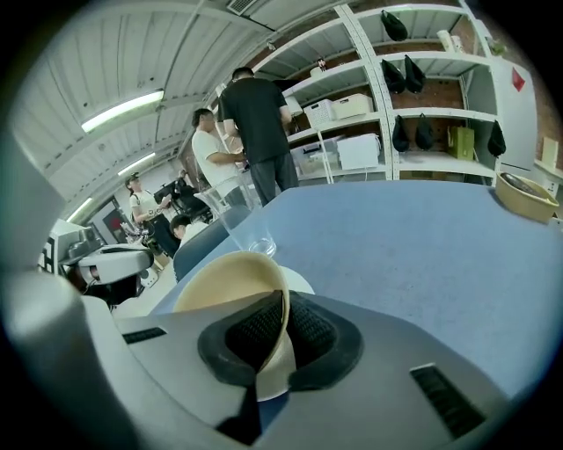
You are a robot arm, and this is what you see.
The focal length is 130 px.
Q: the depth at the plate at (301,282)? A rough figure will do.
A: From the lens, the plate at (301,282) is about 141 mm away.
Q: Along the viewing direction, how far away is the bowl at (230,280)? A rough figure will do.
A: The bowl at (230,280) is at a depth of 132 mm.
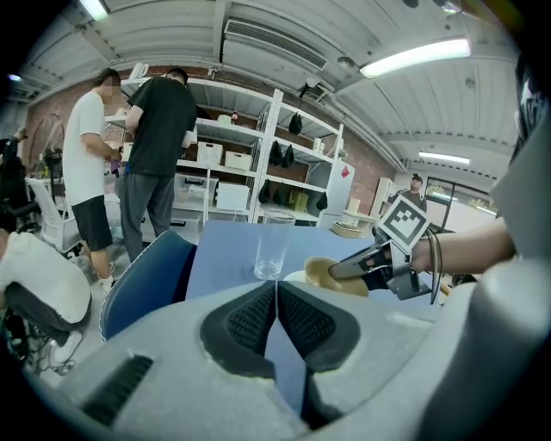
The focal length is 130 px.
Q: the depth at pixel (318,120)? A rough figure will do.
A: From the lens, pixel (318,120) is about 1334 mm away.
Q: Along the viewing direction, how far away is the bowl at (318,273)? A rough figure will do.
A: The bowl at (318,273) is at a depth of 225 mm.
